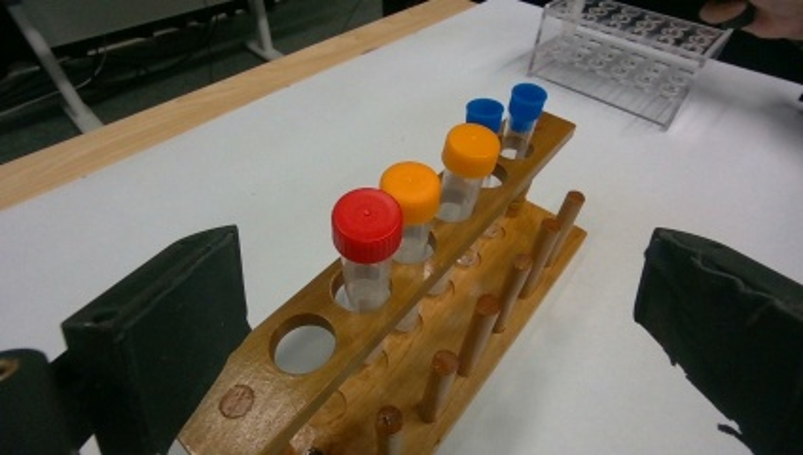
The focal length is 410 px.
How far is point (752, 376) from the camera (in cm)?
6.2
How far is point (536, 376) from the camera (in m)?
0.224
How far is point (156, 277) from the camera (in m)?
0.064
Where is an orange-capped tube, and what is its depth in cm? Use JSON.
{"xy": [472, 146], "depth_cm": 15.4}
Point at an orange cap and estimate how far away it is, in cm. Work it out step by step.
Location: (408, 182)
Endpoints: (397, 164), (432, 216)
Apparent span = √((432 - 397)² + (216 - 164)²) = 63 px
Physical span ≈ 2.1 cm
Depth = focal length × physical span / apparent span = 410 × 2.1 / 63 = 13.7 cm
